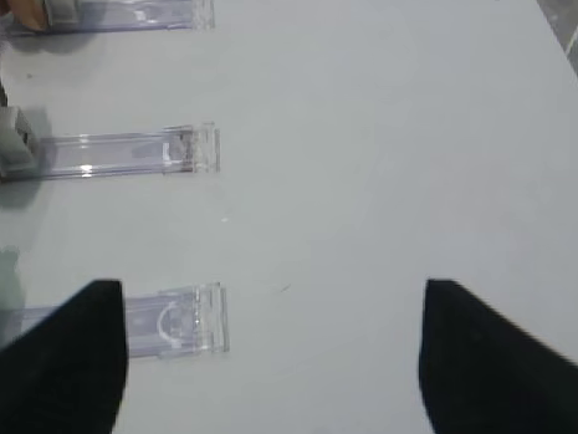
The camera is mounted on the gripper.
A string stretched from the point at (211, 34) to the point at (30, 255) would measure 22 cm.
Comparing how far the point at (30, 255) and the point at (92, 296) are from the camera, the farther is the point at (30, 255).
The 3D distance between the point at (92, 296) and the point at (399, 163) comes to 31 cm.
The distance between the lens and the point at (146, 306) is 32 cm.
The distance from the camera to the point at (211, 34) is 46 cm.
